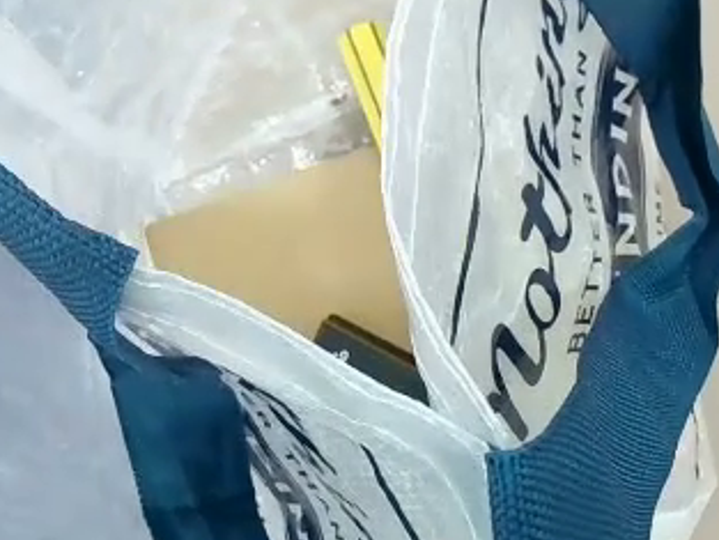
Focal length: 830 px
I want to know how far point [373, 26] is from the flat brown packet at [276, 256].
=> Straight-line distance, point [373, 26] to the flat brown packet at [276, 256]: 11.4 centimeters.
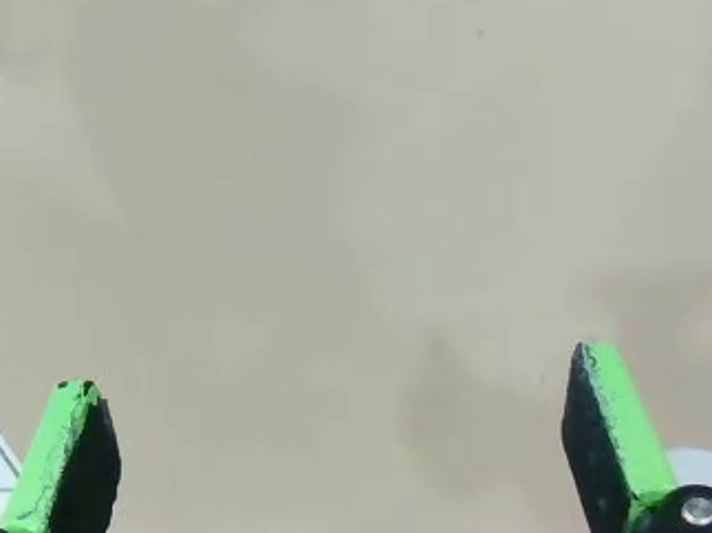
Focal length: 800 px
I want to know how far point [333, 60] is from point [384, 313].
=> Straight-line distance, point [333, 60] to point [384, 313]: 14.7 centimeters.
